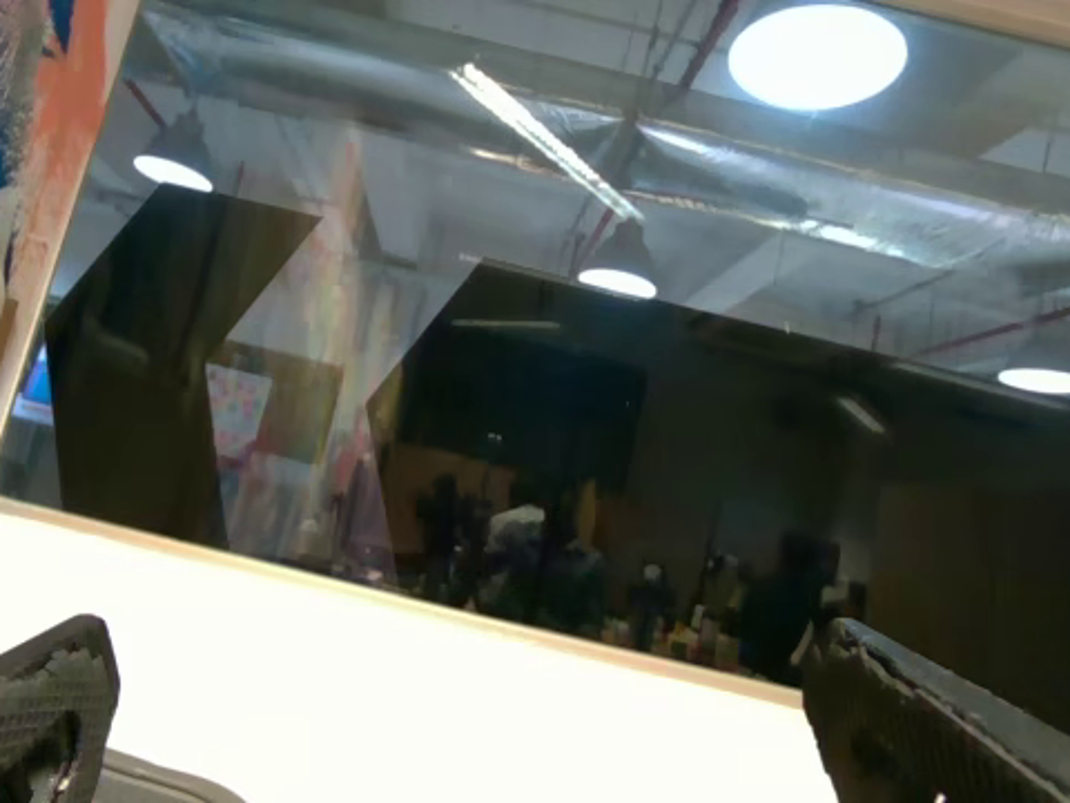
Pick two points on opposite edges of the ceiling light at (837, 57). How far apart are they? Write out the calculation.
Physical span: about 23.1 cm
Edges: (730, 57), (906, 57)
Span in pixels = 906 - 730 = 176 px
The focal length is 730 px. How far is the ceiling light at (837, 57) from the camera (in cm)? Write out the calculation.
Distance from the camera = focal length * physical span / span in pixels = 730 * 23.1 / 176 = 95.8 cm
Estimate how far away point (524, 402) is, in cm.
89.6
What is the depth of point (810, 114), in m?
0.931
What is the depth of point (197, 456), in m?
0.878
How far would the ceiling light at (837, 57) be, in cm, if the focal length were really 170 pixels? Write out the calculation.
Distance from the camera = focal length * physical span / span in pixels = 170 * 23.1 / 176 = 22.3 cm
